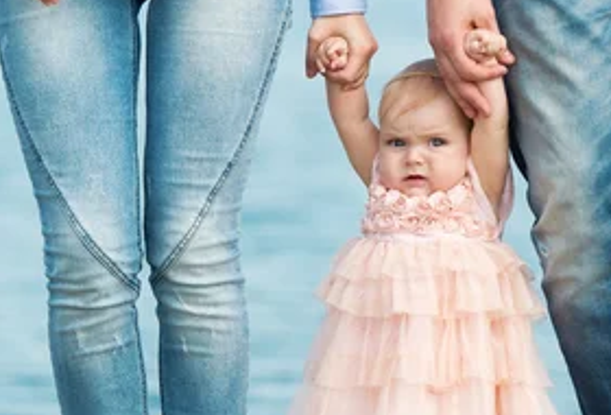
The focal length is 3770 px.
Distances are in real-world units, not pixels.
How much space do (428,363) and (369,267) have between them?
235 mm

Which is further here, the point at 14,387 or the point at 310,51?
the point at 14,387

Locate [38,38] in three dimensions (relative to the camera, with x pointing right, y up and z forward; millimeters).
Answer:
(-441, 279, 6238)

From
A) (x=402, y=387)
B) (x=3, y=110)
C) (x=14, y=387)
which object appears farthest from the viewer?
(x=3, y=110)

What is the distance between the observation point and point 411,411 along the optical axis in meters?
6.28

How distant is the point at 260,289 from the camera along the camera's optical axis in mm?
15884

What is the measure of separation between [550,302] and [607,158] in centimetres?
29

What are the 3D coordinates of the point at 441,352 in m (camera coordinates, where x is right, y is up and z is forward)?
(0.23, -0.24, 6.34)

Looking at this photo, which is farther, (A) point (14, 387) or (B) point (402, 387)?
(A) point (14, 387)

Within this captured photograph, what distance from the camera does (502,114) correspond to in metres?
6.49

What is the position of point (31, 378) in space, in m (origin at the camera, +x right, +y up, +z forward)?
(-0.94, -0.59, 13.00)

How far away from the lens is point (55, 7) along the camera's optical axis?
6.25 m

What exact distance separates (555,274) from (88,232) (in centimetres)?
80

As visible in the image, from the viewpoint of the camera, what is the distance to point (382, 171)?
6.63 metres

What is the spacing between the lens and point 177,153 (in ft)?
20.7

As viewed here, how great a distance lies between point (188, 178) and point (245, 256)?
11.2 meters

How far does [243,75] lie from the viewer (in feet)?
20.8

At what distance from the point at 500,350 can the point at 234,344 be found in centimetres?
46

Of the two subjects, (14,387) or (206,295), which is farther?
(14,387)

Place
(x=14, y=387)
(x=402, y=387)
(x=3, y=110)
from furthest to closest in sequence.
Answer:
1. (x=3, y=110)
2. (x=14, y=387)
3. (x=402, y=387)

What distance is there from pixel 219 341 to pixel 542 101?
0.68m

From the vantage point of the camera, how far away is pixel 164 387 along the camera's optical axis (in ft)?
21.2

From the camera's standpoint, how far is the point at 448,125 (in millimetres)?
6566
